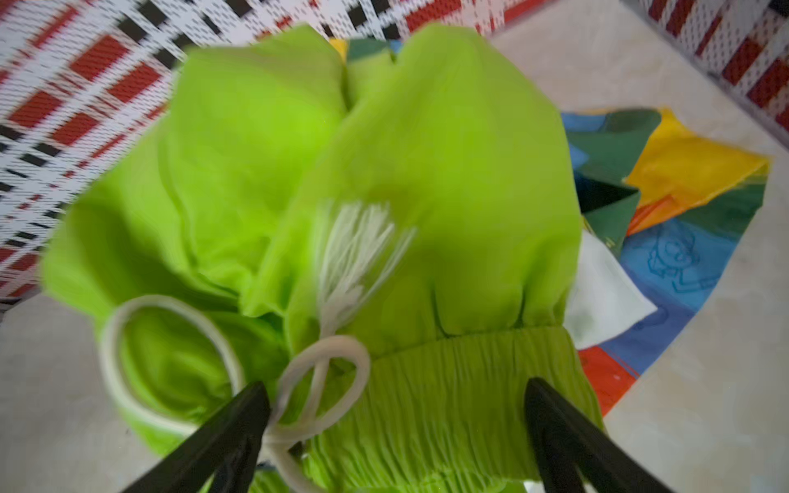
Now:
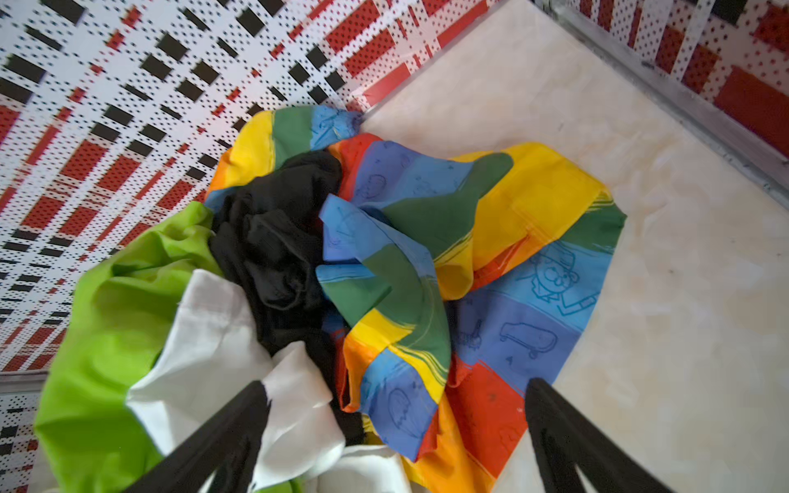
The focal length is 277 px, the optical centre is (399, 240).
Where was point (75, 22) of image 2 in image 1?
out of view
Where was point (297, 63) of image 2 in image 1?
[358, 3]
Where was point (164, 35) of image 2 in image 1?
out of view
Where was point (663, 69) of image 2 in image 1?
[728, 81]
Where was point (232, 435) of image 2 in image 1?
on the gripper
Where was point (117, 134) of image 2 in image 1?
[144, 36]
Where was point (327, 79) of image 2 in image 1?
[383, 30]
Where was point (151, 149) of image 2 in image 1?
[177, 63]
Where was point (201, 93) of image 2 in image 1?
[249, 9]
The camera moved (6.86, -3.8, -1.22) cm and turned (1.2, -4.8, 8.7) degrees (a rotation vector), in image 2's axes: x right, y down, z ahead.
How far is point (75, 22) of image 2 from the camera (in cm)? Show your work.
In image 1: out of view, so can't triangulate
Estimated depth ≈ 25.6 cm
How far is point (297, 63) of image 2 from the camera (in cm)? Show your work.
In image 1: (358, 3)
Lens distortion: small, but non-square pixels can throw off triangulation
Estimated depth ≈ 34.3 cm
